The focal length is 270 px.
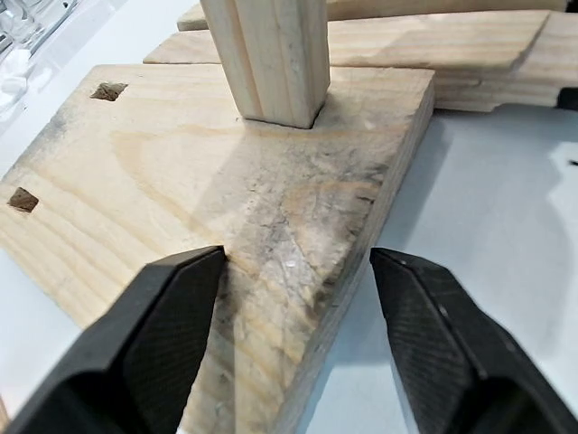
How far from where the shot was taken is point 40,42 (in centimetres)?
33.7

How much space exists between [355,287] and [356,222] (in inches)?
1.25

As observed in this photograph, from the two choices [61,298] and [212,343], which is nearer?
[212,343]

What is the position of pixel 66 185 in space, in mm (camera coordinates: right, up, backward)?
(-118, 26, -141)

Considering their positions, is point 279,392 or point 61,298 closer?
point 279,392

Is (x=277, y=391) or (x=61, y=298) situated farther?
(x=61, y=298)

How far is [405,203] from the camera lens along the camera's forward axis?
0.121 metres

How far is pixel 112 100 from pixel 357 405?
8.39 inches

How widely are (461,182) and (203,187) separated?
109 mm

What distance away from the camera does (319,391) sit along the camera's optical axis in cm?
9.8

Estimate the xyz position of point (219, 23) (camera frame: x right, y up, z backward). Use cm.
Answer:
(-2.6, 7.2, -9.3)

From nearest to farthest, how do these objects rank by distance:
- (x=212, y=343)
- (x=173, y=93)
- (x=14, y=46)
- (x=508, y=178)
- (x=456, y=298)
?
(x=456, y=298)
(x=212, y=343)
(x=508, y=178)
(x=173, y=93)
(x=14, y=46)

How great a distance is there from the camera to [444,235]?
0.110 metres

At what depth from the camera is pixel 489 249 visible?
0.102 metres

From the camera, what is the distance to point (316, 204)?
0.311 feet

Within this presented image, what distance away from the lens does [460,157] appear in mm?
122

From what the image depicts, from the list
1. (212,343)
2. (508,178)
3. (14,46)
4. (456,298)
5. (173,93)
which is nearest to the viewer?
(456,298)

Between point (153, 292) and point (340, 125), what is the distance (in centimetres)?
8.7

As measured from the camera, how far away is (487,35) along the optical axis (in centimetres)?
11.4

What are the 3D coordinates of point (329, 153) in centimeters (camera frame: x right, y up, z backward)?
(1.3, 3.1, -10.2)

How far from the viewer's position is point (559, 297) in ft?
0.292

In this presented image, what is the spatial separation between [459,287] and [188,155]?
4.58 inches

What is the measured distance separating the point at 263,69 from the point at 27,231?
0.142 metres
